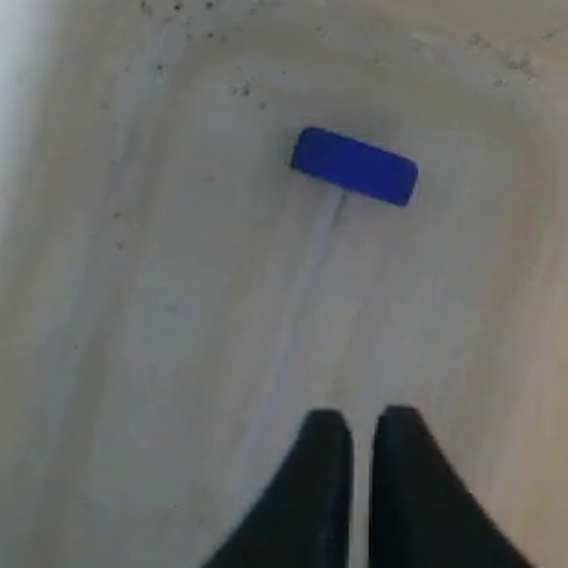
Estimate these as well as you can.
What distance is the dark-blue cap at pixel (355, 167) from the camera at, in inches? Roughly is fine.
10
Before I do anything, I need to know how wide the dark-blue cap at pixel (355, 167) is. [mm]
13
